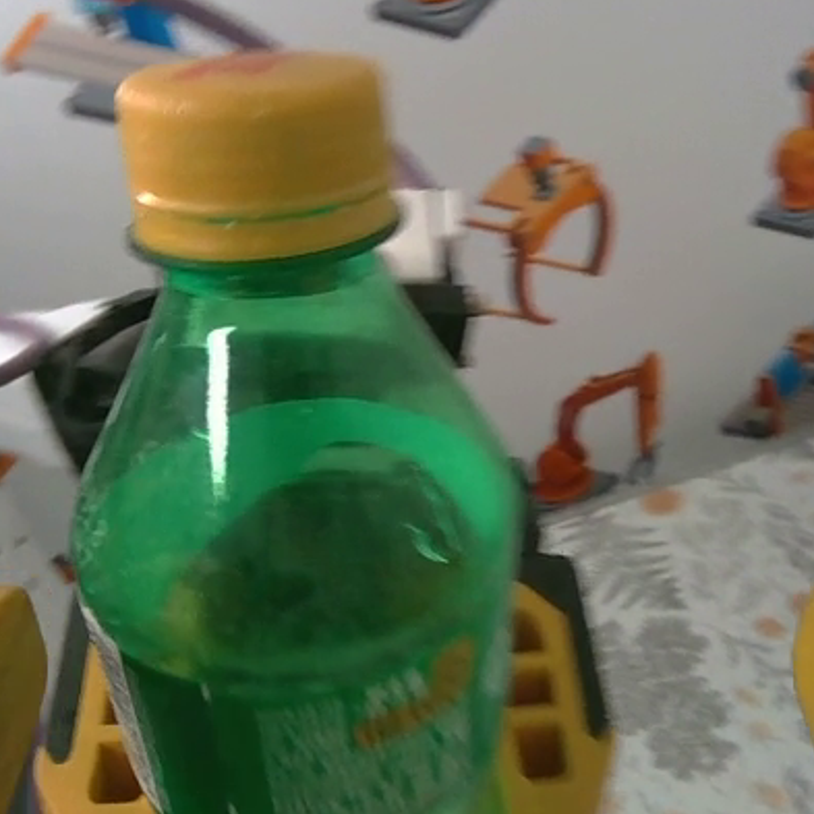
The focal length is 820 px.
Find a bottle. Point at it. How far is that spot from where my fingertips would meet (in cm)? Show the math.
Where the fingertips would meet: pixel (419, 625), depth ≈ 9.4 cm
Bottle: pixel (299, 537), depth ≈ 8.9 cm
Forward = object depth - fingertip depth = 8.9 - 9.4 = -0.5 cm
Right of the fingertips ≈ -1.3 cm
Down from the fingertips ≈ -1.1 cm
Total distance = √(forward² + right² + down²) = √((-0.5)² + (-1.3)² + (-1.1)²) = 1.8 cm
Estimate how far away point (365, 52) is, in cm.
68.6
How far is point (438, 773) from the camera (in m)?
0.10
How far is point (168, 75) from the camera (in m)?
0.09
